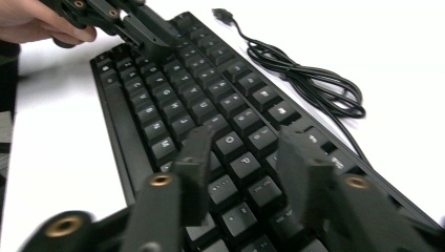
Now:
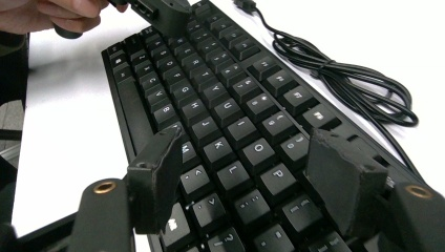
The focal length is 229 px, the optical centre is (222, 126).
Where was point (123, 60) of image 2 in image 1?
[110, 67]
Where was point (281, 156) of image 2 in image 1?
[249, 146]
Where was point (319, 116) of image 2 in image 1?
[282, 111]
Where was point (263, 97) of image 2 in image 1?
[235, 96]
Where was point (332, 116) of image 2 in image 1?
[293, 110]
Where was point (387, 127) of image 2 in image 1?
[342, 120]
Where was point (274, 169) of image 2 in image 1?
[242, 157]
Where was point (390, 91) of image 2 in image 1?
[345, 90]
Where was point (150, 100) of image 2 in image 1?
[135, 102]
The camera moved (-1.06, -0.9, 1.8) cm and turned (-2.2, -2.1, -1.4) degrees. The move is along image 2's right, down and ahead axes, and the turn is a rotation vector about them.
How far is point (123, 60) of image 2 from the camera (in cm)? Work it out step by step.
Match in image 1: (110, 67)
Lens distortion: small
With the camera's turn undone = (110, 67) rotated by (2.2, 2.1, 1.4) degrees = (121, 56)
Parallax in y = 56 - 60 = -4 px, too small to triangulate
Depth ~ 21.4 cm
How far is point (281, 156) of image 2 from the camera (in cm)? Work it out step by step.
Match in image 1: (249, 146)
Lens distortion: small
With the camera's turn undone = (249, 146) rotated by (2.2, 2.1, 1.4) degrees = (257, 138)
Parallax in x = 257 - 281 = -24 px
Pixels from centre = 257 - 222 = 35 px
Depth = (focal length * move right - pixels from centre * move ahead) / parallax = (229 * (-1.06) - 35 * 1.8) / (-24) = (-242.74 - 63) / (-24) = -305.74 / (-24) = 12.7 cm
